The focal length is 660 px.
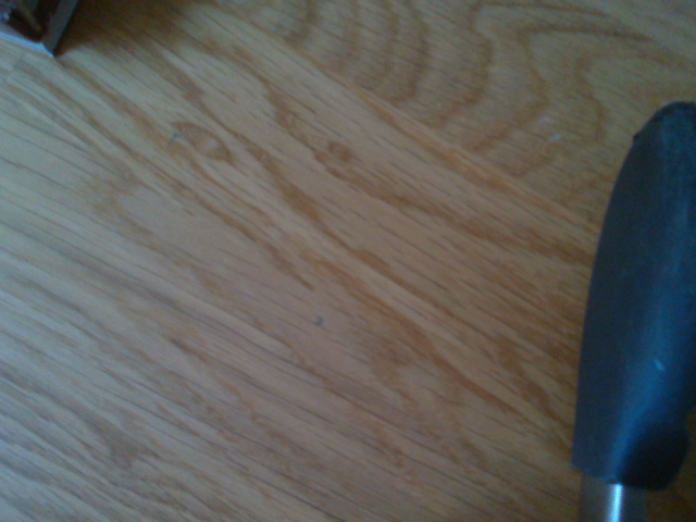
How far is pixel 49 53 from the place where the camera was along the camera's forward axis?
16.1cm

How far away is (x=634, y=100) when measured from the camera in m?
0.160

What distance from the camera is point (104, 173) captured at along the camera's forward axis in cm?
15.8

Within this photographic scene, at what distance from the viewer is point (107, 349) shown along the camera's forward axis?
0.151 metres

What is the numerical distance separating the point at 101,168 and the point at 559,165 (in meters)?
0.109

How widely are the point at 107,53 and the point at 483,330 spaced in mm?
112

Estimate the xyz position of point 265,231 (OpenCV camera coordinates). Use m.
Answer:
(-0.020, -0.006, 0.155)

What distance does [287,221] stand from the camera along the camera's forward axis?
0.511 feet

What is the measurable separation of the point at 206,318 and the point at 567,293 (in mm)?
83

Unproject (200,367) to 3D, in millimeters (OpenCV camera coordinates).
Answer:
(-34, 25, 150)

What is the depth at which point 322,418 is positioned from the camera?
148 millimetres

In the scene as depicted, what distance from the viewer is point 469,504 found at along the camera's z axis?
0.475ft

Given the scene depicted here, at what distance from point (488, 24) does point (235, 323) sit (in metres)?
0.095

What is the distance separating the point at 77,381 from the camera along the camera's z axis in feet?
0.491

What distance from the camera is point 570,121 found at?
0.159 m

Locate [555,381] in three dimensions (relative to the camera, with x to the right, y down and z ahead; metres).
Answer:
(0.046, 0.028, 0.149)

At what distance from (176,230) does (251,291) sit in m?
0.023

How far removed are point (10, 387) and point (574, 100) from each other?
0.483 ft
